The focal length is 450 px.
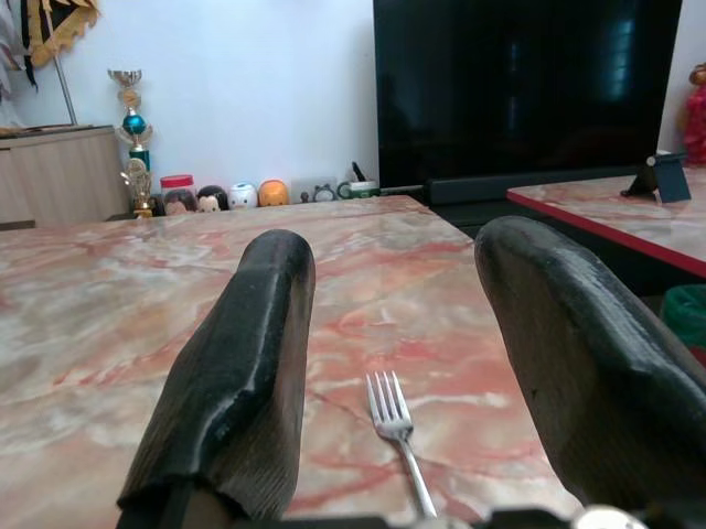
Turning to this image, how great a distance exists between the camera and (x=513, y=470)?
9.74 inches

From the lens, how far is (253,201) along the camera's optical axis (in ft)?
5.102

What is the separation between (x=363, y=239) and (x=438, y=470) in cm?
46.1

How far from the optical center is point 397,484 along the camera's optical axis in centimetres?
24.5

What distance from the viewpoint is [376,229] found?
2.413 ft

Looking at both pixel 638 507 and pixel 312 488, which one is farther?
pixel 312 488

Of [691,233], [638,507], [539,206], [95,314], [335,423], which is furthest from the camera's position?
[539,206]

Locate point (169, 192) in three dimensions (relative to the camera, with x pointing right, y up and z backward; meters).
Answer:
(-0.576, 0.206, -1.418)

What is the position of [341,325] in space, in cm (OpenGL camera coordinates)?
(-0.7, -6.7, -42.5)

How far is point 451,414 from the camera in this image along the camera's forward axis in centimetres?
29.5

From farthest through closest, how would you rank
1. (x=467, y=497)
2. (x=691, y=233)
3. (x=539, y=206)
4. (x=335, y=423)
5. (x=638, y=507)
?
(x=539, y=206) → (x=691, y=233) → (x=335, y=423) → (x=467, y=497) → (x=638, y=507)

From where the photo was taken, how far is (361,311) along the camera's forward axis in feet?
1.477

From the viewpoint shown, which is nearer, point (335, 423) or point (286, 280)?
point (286, 280)

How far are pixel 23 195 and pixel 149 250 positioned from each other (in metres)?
0.478

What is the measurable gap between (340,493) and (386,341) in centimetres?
16.5

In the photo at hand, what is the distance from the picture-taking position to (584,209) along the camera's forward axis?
30.54 inches

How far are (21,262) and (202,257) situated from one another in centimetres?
29.4

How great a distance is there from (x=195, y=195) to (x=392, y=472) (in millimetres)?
1356

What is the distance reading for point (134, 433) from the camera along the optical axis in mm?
299

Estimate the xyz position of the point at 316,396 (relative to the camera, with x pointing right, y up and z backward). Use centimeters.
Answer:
(-2.4, -10.3, -32.4)

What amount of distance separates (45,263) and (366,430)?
24.31 inches

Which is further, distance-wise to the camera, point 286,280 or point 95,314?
point 95,314

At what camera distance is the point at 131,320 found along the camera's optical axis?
0.466 metres
